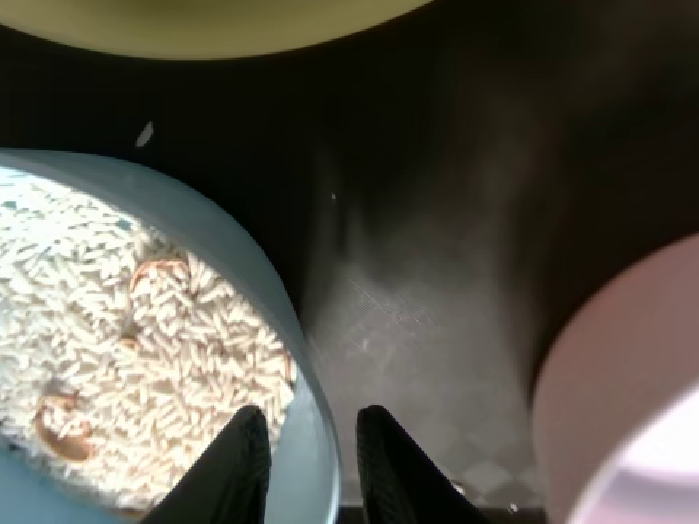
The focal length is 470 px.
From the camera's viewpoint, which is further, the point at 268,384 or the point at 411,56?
the point at 268,384

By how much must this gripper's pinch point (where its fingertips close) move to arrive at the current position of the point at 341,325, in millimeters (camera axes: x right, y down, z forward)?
(7, -17, 32)

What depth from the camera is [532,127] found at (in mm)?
108

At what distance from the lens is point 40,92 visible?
0.324 feet

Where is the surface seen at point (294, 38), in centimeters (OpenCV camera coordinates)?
(-1.1, -4.6, 9.6)

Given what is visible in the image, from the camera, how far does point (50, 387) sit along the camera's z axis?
119mm

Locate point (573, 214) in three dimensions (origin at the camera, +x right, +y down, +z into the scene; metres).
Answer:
(0.053, -0.011, 0.117)

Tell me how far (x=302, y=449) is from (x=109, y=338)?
0.057m

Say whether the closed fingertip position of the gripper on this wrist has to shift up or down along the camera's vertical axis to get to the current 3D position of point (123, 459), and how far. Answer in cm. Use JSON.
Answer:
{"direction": "down", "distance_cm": 2.1}

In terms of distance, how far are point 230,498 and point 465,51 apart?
0.094m

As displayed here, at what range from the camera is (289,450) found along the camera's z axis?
0.391 feet

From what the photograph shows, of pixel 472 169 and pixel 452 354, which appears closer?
pixel 472 169

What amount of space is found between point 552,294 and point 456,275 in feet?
0.084

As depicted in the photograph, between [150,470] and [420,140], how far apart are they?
11.3cm

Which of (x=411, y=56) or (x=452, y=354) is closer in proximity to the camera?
(x=411, y=56)

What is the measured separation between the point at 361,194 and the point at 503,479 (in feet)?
0.343

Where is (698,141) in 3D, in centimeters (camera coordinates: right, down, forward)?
(7.7, -2.7, 11.1)

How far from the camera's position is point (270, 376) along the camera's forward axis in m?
0.121

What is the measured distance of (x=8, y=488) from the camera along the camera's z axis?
12.0 cm

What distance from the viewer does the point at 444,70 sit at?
102 millimetres

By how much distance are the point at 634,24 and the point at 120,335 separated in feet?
0.442

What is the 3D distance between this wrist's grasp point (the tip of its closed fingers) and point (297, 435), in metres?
0.027

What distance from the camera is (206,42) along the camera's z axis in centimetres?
9.6

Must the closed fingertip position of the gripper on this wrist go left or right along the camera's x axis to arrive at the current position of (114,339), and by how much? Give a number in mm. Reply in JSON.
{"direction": "left", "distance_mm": 51}

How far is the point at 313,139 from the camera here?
4.19 inches
